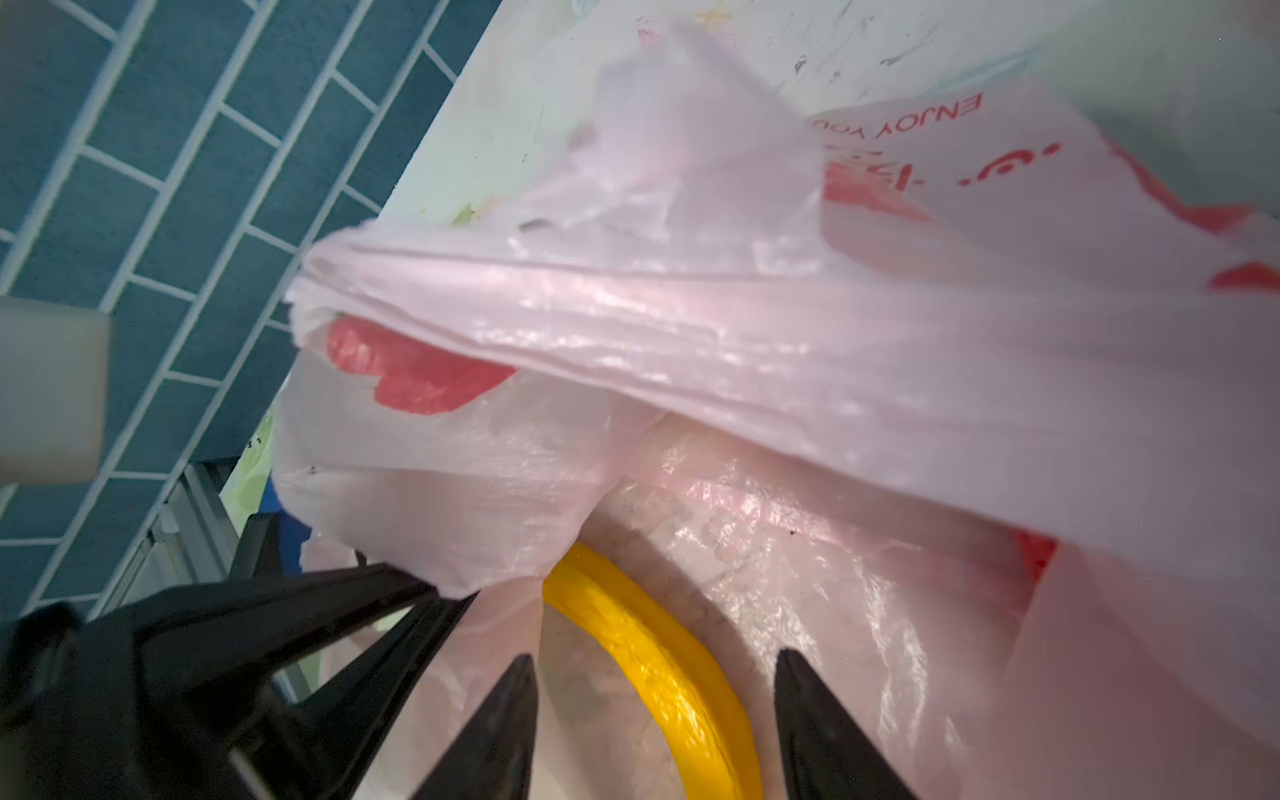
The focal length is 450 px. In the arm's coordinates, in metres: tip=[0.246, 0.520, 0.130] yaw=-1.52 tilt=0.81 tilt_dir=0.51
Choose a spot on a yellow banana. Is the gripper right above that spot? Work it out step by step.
Yellow banana: pixel (665, 672)
Where the gripper would land: (753, 602)
Error right in the picture ≈ -0.028 m
Error up in the picture ≈ -0.021 m
Picture right, in the arm's axes = (cos(yaw), sin(yaw)) = (cos(-1.52), sin(-1.52)) = (0.051, -0.999)
Picture up, in the arm's axes = (-sin(yaw), cos(yaw)) = (0.999, 0.051)
Move = error right * picture right + error up * picture up = -0.028 * (0.051, -0.999) + (-0.021) * (0.999, 0.051) = (-0.022, 0.027) m
Goal = tip + move = (0.246, 0.520) + (-0.022, 0.027) = (0.224, 0.547) m
Distance to move = sqrt((-0.022)^2 + 0.027^2) = 0.035 m
Lined up (within 0.02 m)? 0.035 >= 0.02, so no
